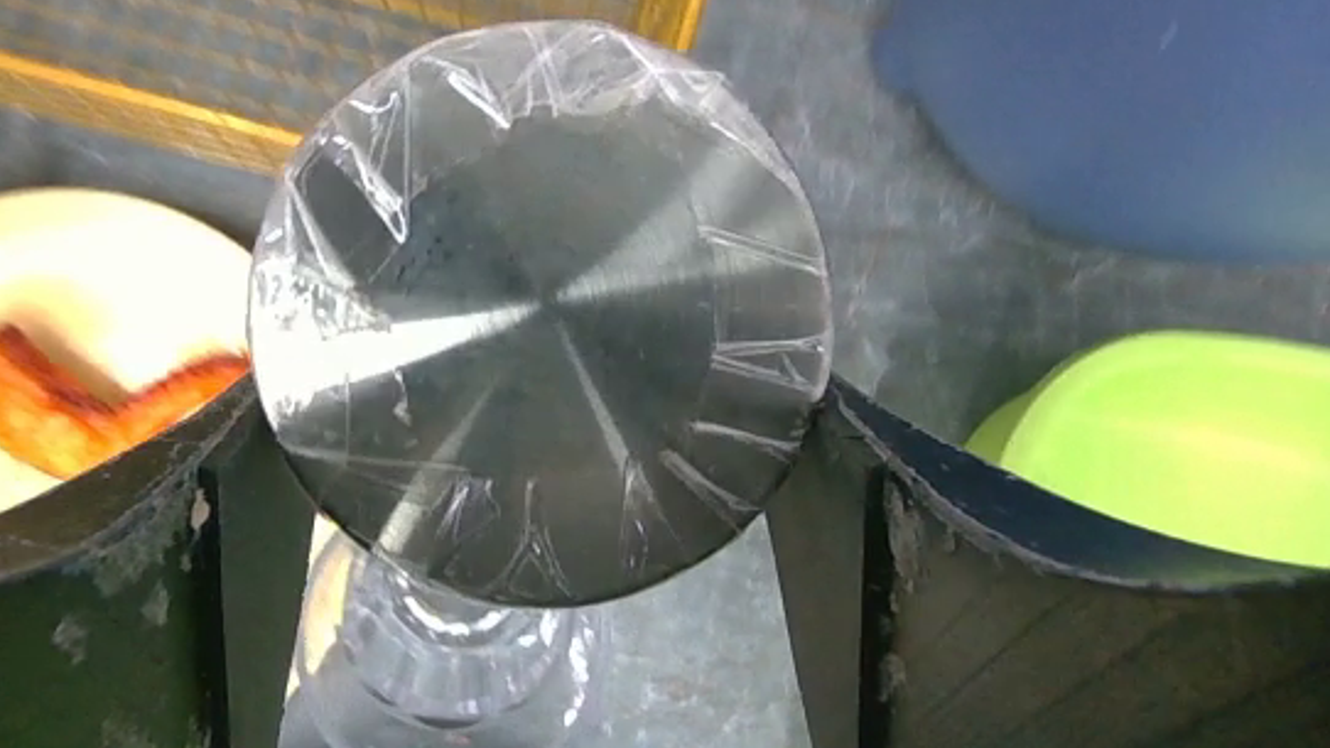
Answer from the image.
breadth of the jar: 7 centimetres.
